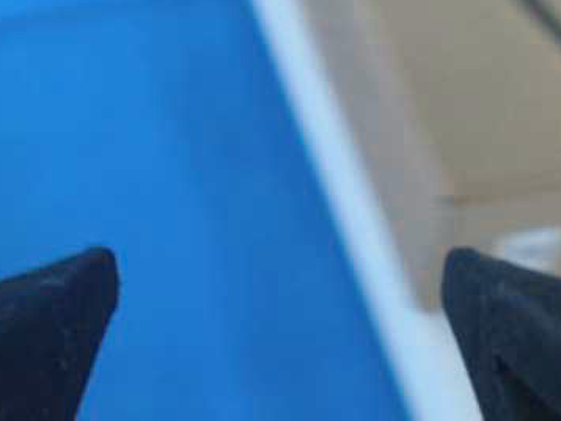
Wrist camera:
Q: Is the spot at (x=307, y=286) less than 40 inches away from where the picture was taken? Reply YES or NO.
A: YES
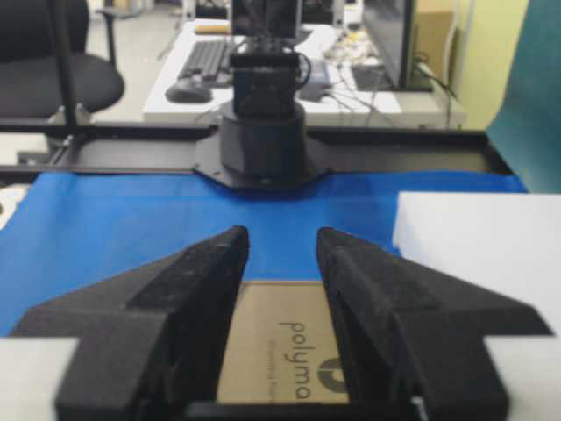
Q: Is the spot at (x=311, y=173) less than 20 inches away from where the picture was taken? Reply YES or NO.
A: NO
